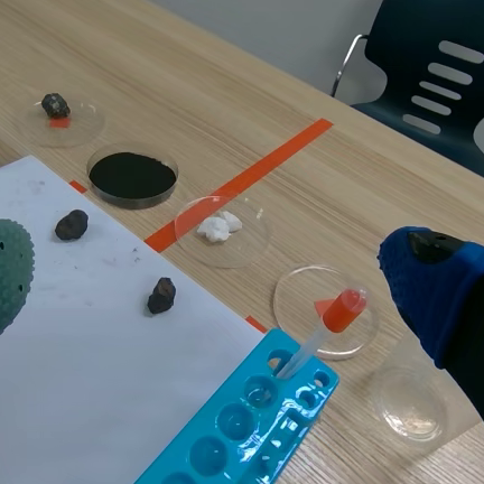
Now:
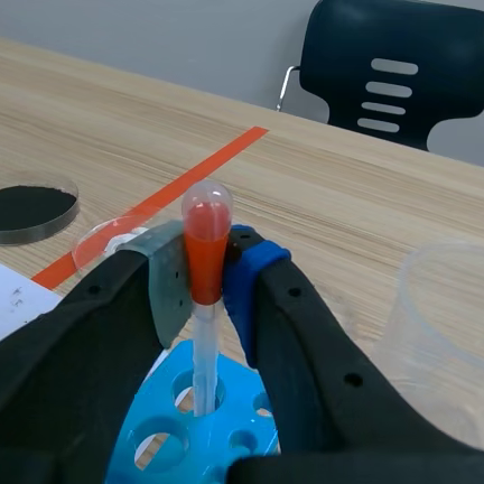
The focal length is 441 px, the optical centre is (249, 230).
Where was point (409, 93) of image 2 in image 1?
[469, 81]
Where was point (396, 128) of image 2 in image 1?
[447, 111]
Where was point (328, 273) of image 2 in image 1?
[364, 274]
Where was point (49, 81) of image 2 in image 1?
[144, 37]
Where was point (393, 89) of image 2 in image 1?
[455, 74]
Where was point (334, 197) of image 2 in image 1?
[379, 204]
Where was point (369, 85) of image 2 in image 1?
[431, 66]
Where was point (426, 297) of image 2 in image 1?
hidden
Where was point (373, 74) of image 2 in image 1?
[438, 56]
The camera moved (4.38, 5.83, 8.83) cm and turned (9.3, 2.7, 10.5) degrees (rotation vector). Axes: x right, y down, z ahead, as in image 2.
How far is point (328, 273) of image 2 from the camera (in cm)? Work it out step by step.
Match in image 1: (364, 274)
Lens distortion: small
Without the rotation = (364, 274) rotated by (-9.3, -2.7, -10.5) degrees = (358, 326)
Disparity in y = 326 - 273 = 53 px
Pixels from centre = 326 - 230 = 96 px
Depth = (focal length × move down - pixels from centre × move ahead) / disparity = (441 × 5.83 - 96 × 8.83) / 53 = (2571.03 - 847.68) / 53 = 1723.35 / 53 = 32.5 cm
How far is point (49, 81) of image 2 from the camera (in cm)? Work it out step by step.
Match in image 1: (144, 37)
Lens distortion: small
Without the rotation = (144, 37) rotated by (-9.3, -2.7, -10.5) degrees = (102, 138)
Disparity in y = 138 - 81 = 57 px
Pixels from centre = 138 - 230 = -92 px
Depth = (focal length × move down - pixels from centre × move ahead) / disparity = (441 × 5.83 - (-92) × 8.83) / 57 = (2571.03 - (-812.36)) / 57 = 3383.39 / 57 = 59.4 cm
